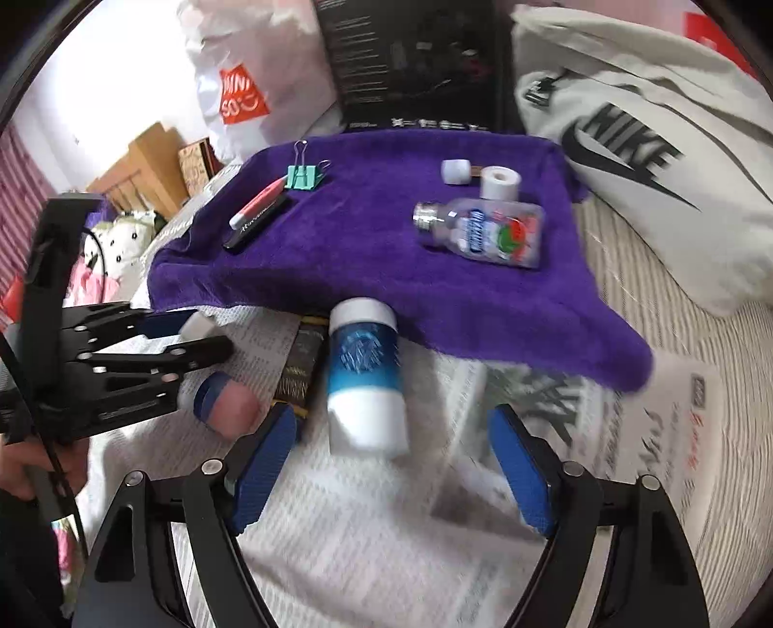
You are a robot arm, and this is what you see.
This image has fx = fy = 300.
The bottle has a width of 3 cm.
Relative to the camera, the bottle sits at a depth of 13 cm.
